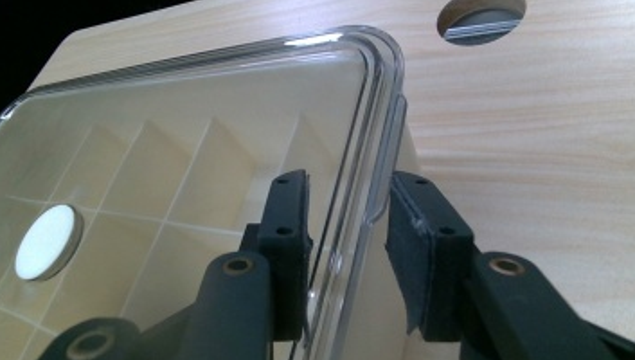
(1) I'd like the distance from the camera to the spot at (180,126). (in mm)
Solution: 220 mm.
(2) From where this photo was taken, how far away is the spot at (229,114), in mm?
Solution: 195 mm.
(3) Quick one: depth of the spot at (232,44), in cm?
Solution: 33.6 cm.
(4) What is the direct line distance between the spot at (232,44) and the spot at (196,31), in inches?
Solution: 2.5 in.
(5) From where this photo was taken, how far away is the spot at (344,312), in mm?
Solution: 86 mm.
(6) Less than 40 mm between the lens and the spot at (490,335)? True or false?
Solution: False.
